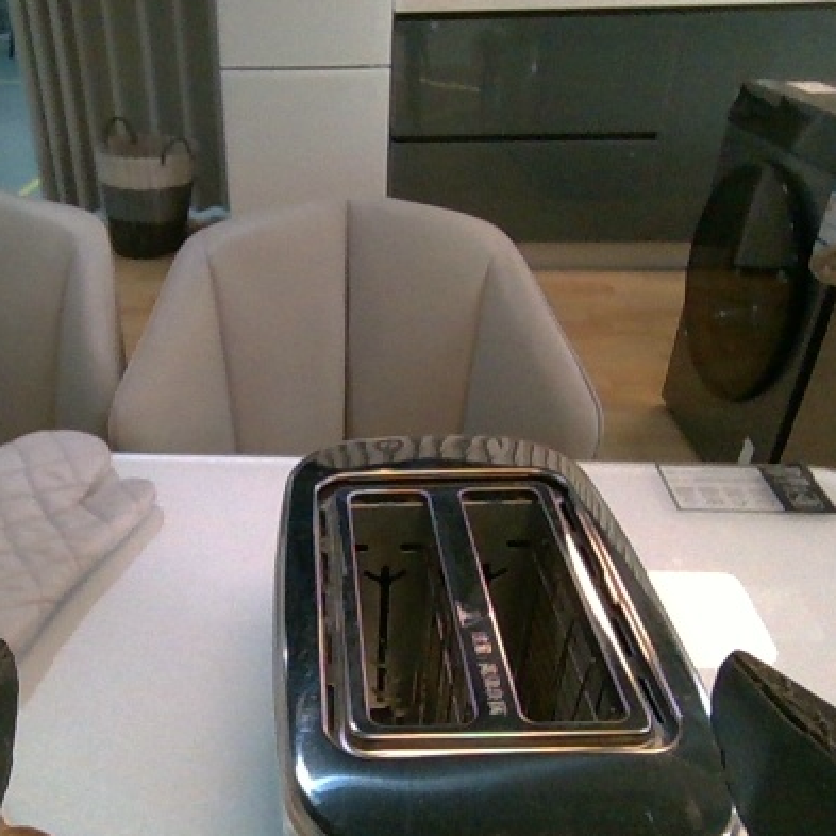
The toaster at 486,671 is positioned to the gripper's right.
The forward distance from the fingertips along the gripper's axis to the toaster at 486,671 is 16.2 centimeters.
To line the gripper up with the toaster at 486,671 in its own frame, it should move 6.3 centimeters to the right and 14.7 centimeters down.
